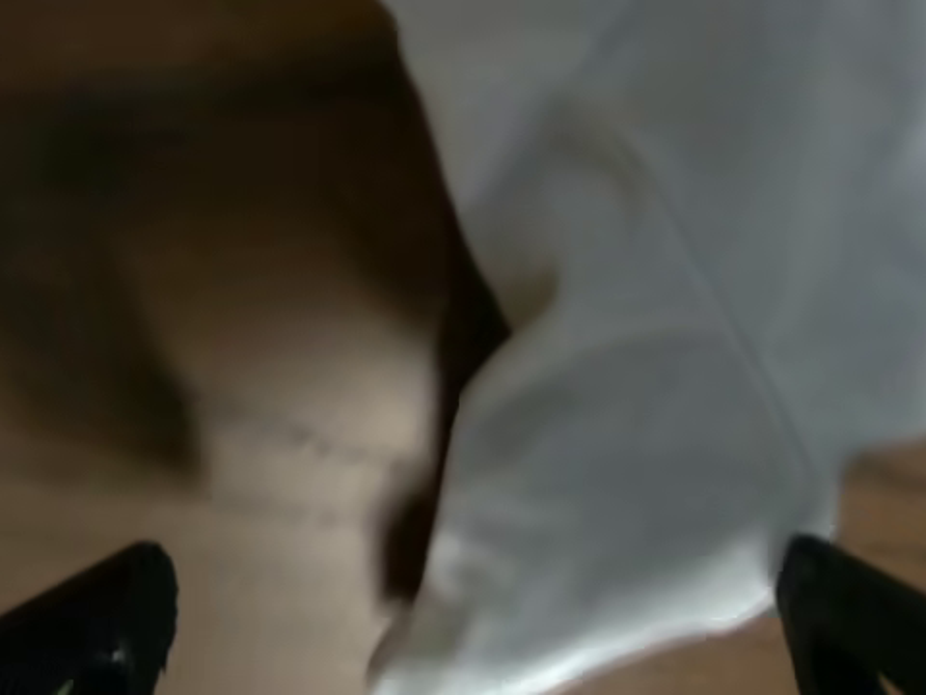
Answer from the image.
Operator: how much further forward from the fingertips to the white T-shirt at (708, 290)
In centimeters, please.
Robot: roughly 2.6 cm
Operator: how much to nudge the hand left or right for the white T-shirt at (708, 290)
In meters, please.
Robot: 0.041 m right
